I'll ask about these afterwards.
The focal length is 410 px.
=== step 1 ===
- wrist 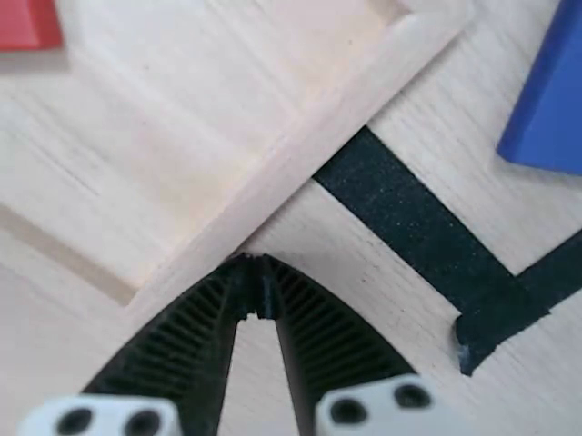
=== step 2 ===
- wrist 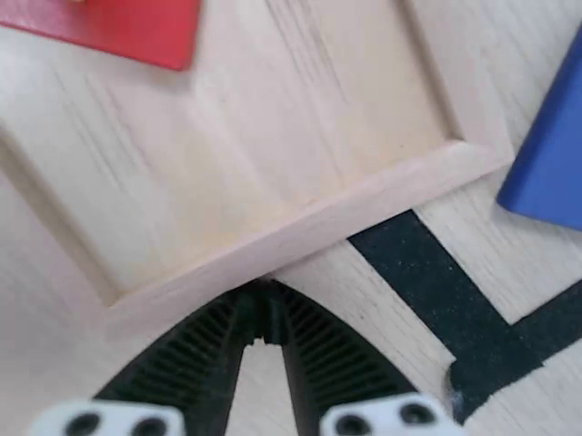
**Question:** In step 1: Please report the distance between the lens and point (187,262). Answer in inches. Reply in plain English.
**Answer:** 4.6 inches or so.

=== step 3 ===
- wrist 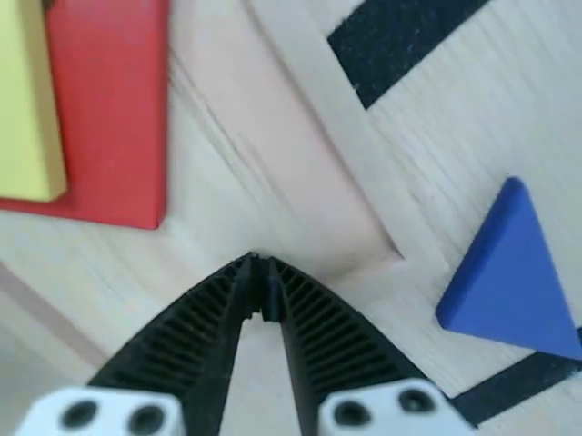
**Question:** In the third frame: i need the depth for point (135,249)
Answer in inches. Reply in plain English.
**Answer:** The camera is 4.7 inches from point (135,249).

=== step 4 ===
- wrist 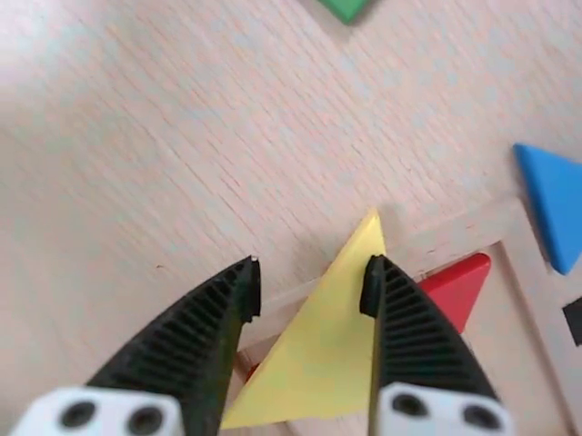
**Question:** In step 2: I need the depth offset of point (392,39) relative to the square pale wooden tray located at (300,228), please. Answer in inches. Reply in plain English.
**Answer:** My estimate is -0.8 inches.

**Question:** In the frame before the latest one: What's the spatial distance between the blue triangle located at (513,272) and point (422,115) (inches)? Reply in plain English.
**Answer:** About 2.0 inches apart.

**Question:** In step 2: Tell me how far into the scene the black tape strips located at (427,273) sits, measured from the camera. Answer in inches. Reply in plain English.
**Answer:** It's 4.6 inches away.

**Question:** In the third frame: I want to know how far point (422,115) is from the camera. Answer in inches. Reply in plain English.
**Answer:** The depth is 4.0 inches.

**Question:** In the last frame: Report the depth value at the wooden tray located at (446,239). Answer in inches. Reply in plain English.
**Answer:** Looks like 5.4 inches.

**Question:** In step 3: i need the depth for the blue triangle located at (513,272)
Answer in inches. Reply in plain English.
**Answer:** About 4.4 inches.

